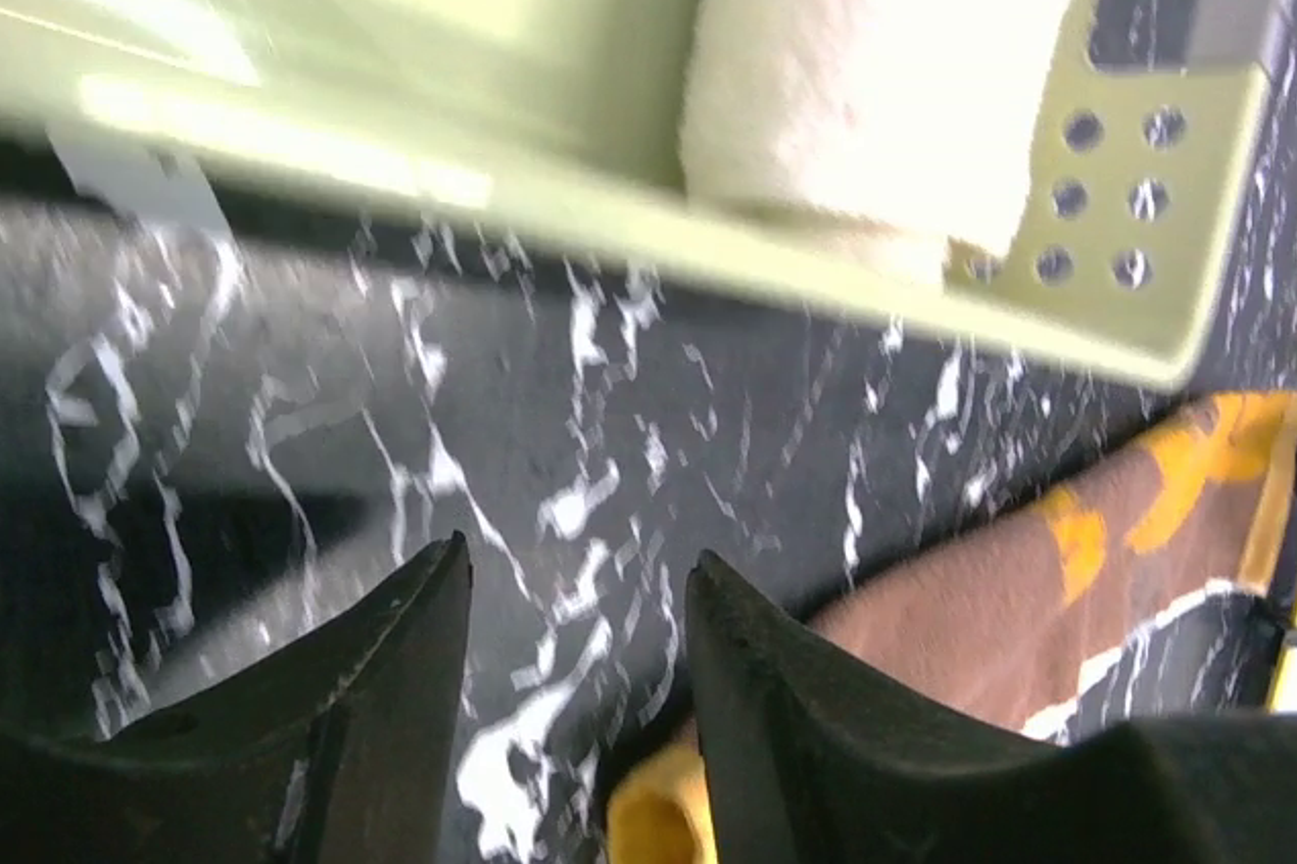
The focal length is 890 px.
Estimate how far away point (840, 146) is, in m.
0.141
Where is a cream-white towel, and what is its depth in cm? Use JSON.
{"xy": [873, 58], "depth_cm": 13.8}
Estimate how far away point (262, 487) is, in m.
0.144
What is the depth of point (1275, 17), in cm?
42.4
